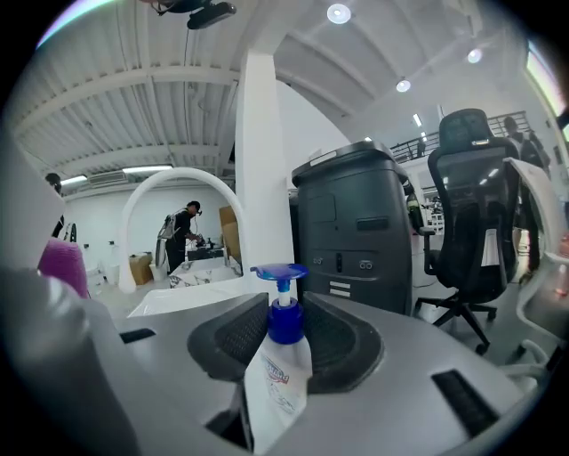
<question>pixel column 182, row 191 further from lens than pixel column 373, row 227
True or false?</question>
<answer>true</answer>
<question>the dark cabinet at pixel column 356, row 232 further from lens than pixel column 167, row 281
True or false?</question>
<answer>false</answer>
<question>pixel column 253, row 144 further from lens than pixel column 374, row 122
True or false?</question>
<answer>false</answer>
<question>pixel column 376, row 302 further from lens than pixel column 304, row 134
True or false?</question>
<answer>false</answer>
